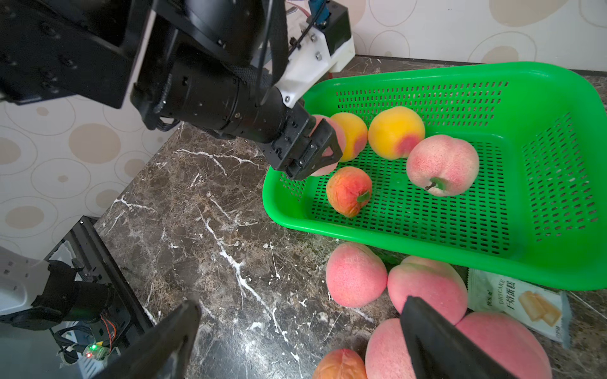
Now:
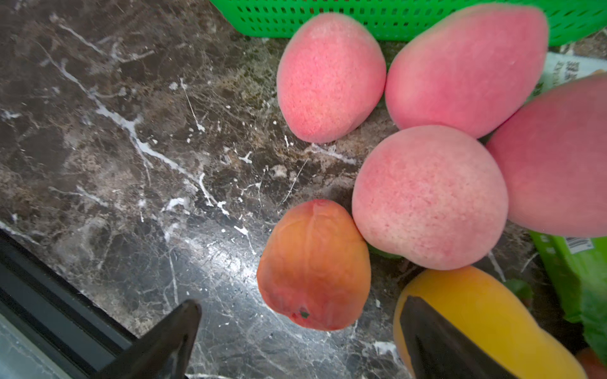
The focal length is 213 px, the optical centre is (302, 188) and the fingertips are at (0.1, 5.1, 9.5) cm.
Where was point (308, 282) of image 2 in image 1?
out of view
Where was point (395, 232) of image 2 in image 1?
out of view
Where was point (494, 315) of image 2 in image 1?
out of view
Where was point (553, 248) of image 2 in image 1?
out of view
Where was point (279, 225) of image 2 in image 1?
[321, 364]
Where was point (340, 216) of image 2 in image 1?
[358, 367]
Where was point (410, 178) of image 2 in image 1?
[390, 359]
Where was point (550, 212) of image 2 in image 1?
out of view
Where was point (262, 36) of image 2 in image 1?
[317, 233]
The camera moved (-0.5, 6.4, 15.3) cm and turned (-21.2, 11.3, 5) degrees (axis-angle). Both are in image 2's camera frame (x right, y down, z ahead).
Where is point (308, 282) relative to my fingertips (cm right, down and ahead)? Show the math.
Match in image 1: out of view, so can't triangulate
Estimated depth: about 11.2 cm
Right of the camera: about 0.3 cm
Down from the camera: about 4.6 cm
Offset = (right, down, depth) - fingertips = (0.3, 4.6, 11.2) - (0.1, 5.1, 9.5) = (0.2, -0.5, 1.7) cm
Between the fingers? no
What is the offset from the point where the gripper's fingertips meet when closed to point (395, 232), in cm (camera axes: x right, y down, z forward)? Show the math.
Match in image 1: out of view, so can't triangulate
Estimated depth: about 10.7 cm
Right of the camera = (x - centre x) * depth / focal length = (395 - 302) * 10.7 / 213 = 4.7 cm
Down from the camera = (y - centre y) * depth / focal length = (232 - 188) * 10.7 / 213 = 2.2 cm
Offset = (right, down, depth) - fingertips = (4.7, 2.2, 10.7) - (0.1, 5.1, 9.5) = (4.6, -2.9, 1.2) cm
Between the fingers? no
